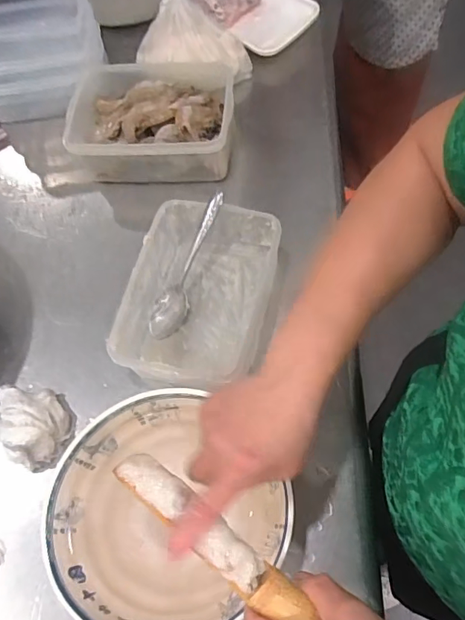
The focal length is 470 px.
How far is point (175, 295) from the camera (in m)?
0.544
